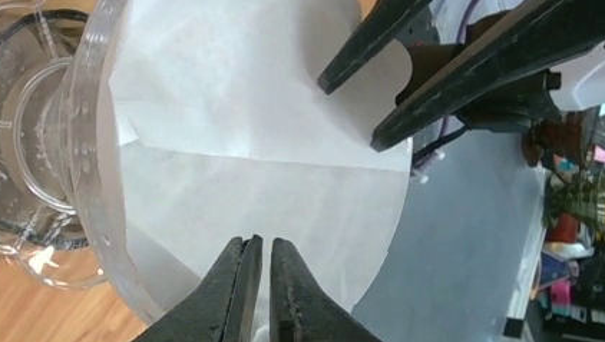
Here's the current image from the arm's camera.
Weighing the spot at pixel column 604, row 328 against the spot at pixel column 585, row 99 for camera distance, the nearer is the spot at pixel column 585, row 99.
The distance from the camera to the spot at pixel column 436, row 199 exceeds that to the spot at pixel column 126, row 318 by 33.2 centimeters.
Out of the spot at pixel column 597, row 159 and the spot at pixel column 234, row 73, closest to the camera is the spot at pixel column 234, row 73.
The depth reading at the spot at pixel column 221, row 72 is 14.0 centimeters.
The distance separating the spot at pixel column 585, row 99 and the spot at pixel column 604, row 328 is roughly 422.3 centimeters.
